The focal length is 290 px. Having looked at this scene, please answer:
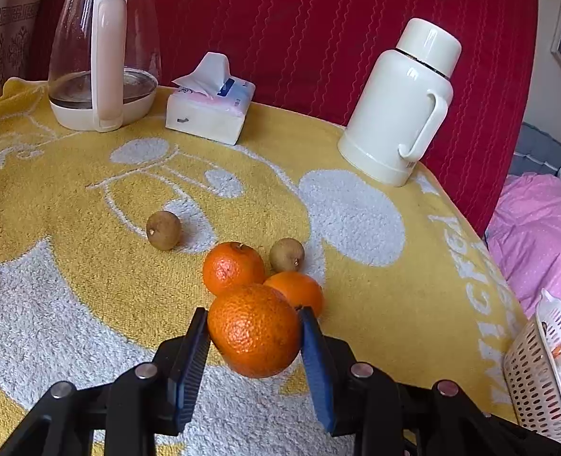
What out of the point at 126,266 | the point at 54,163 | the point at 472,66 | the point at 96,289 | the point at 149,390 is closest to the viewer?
the point at 149,390

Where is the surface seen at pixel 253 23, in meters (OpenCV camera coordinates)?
(-0.055, -0.519, 0.608)

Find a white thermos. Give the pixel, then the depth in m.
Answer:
[402,102], 0.331 m

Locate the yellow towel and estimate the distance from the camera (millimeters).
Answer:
[19,221], 158 millimeters

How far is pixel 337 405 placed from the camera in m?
0.07

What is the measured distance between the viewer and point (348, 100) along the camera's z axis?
2.445 ft

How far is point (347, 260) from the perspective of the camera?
0.25 m

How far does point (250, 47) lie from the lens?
0.64 metres

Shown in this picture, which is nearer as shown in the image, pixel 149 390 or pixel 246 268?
pixel 149 390

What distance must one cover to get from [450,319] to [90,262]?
1.029 ft

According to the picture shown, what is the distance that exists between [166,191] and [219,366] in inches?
5.89

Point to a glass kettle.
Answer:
(103, 50)

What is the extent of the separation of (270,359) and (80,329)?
0.392 feet

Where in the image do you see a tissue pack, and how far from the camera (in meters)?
(212, 105), 0.303 meters

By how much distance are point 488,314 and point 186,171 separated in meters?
0.36

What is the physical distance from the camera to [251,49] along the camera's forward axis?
2.107ft

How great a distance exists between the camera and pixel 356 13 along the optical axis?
2.061ft

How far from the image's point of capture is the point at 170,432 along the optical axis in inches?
2.41

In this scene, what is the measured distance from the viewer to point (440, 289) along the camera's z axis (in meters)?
0.27

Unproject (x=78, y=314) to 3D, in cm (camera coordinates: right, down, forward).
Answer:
(-12.0, 5.1, 13.9)

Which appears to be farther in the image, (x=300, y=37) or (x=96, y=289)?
(x=300, y=37)
